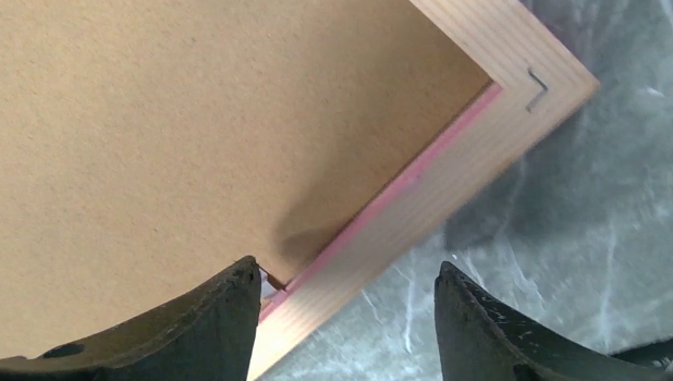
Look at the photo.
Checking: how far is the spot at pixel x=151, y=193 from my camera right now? 161 mm
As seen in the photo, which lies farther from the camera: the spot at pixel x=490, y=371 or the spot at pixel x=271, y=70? The spot at pixel x=271, y=70
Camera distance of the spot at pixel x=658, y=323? 152 mm
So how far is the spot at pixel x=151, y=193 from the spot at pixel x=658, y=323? 179 mm
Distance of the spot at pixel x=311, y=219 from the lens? 151 mm
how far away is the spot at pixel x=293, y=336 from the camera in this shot 166 mm
